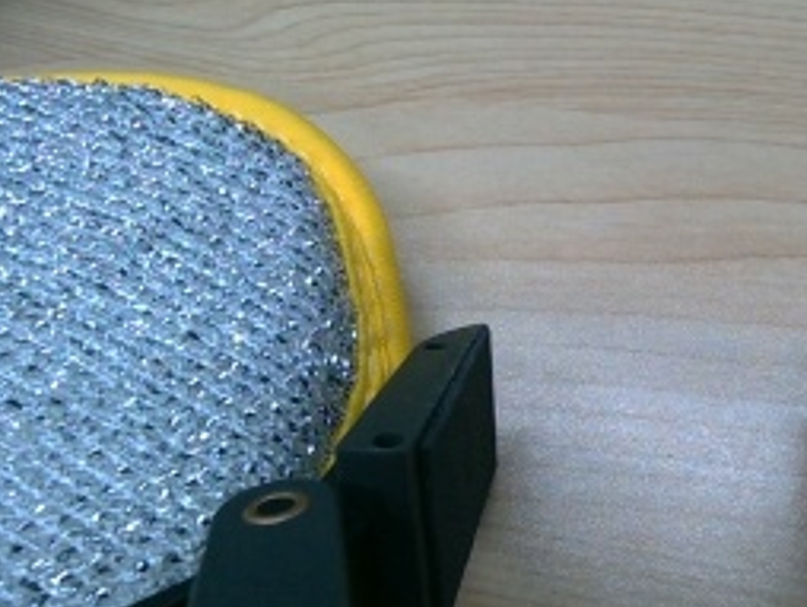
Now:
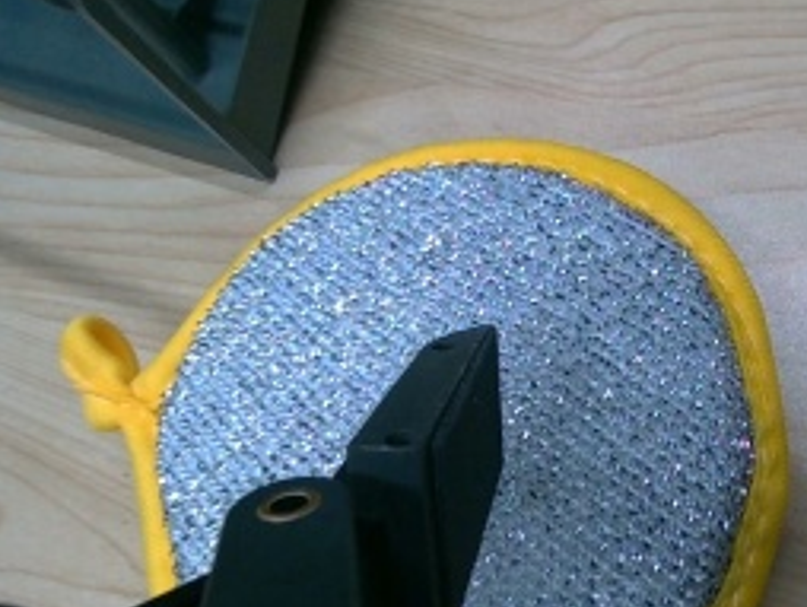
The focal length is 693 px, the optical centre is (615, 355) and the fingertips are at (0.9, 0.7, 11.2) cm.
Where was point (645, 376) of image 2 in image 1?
[213, 269]
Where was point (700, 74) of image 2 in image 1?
[371, 53]
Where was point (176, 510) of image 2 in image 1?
out of view
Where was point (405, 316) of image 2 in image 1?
out of view
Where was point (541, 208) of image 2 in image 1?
[119, 115]
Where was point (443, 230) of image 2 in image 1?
out of view
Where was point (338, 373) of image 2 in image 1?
out of view
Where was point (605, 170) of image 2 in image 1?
[226, 97]
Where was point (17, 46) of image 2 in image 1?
out of view
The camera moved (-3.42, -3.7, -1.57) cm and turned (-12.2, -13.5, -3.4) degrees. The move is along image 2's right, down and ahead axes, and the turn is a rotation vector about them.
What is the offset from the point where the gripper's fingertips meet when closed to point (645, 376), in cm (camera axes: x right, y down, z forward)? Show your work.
Same point in image 1: (213, 269)
Lens distortion: small
With the camera's turn undone = (213, 269) rotated by (12.2, 13.5, 3.4) degrees = (404, 111)
Disparity in y = 111 − 376 = -265 px
Pixels from centre = 111 − 355 = -244 px
Depth = (focal length × move down − pixels from centre × move ahead) ÷ disparity = (693 × (-3.7) − (-244) × (-1.57)) ÷ (-265) = (-2564.1 − 383.08) ÷ (-265) = -2947.18 ÷ (-265) = 11.1 cm
Right of the camera = (x − centre x) × depth ÷ focal length = (645 − 615) × 11.1 ÷ 693 = 0.5 cm
Down from the camera = (y − centre y) × depth ÷ focal length = (376 − 355) × 11.1 ÷ 693 = 0.3 cm
Offset = (right, down, depth) − fingertips = (0.5, 0.3, 11.1) − (0.9, 0.7, 11.2) = (-0.4, -0.4, -0.1) cm
Between the fingers? yes
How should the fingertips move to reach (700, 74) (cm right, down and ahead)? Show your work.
Same point in image 1: (371, 53)
Lens distortion: small
With the camera's turn undone = (371, 53) rotated by (12.2, 13.5, 3.4) degrees = (549, -132)
Disparity in y = -132 − 74 = -206 px
Pixels from centre = -132 − 355 = -487 px
Depth = (focal length × move down − pixels from centre × move ahead) ÷ disparity = (693 × (-3.7) − (-487) × (-1.57)) ÷ (-206) = (-2564.1 − 764.59) ÷ (-206) = -3328.69 ÷ (-206) = 16.2 cm
Right of the camera = (x − centre x) × depth ÷ focal length = (700 − 615) × 16.2 ÷ 693 = 2.0 cm
Down from the camera = (y − centre y) × depth ÷ focal length = (74 − 355) × 16.2 ÷ 693 = -6.6 cm
Offset = (right, down, depth) − fingertips = (2.0, -6.6, 16.2) − (0.9, 0.7, 11.2) = (1.1, -7.3, 5.0) cm
Between the fingers? no
